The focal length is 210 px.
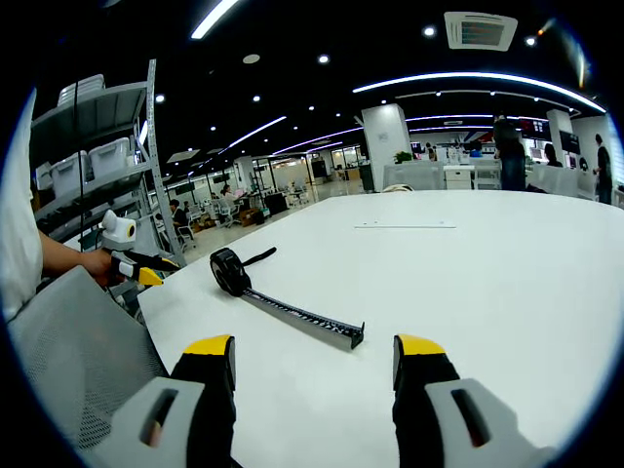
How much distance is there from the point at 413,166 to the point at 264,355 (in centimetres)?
131.7

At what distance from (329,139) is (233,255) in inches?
227.95

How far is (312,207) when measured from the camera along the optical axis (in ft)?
3.583

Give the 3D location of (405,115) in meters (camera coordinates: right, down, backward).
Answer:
(2.765, -3.886, -5.049)

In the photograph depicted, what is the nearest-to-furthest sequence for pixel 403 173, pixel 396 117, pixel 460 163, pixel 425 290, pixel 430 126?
pixel 425 290
pixel 403 173
pixel 460 163
pixel 396 117
pixel 430 126

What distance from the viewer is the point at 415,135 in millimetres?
5442

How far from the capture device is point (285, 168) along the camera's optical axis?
5.410 m

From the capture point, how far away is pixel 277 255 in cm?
51.8

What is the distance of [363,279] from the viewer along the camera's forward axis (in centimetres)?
33.4

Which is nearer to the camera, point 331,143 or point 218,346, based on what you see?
point 218,346

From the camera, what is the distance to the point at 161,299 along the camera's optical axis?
0.396 m

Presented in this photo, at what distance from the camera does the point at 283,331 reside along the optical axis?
0.827 ft

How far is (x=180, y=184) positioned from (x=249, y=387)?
6.251 metres

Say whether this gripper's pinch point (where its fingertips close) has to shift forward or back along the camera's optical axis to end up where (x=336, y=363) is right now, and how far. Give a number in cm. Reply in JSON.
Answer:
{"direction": "forward", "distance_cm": 6.2}

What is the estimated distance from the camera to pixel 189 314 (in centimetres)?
32.1

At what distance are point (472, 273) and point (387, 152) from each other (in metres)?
5.395

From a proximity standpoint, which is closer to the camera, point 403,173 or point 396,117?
point 403,173

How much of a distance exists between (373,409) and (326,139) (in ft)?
19.832

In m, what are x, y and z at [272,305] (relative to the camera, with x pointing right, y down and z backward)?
(-0.065, 0.097, -0.300)

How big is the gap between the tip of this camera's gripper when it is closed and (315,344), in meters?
0.111

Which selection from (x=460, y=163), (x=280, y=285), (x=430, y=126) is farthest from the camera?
(x=430, y=126)

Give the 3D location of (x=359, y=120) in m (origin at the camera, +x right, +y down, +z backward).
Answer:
(1.252, -3.445, -5.040)

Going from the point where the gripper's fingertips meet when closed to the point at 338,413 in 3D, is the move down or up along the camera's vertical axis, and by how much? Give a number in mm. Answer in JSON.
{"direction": "down", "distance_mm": 85}

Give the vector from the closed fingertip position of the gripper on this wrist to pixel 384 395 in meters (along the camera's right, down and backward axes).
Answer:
(0.057, 0.073, -0.012)

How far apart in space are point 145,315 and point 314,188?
5.280 meters

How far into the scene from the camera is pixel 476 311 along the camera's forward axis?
0.188 metres

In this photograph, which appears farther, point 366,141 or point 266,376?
point 366,141
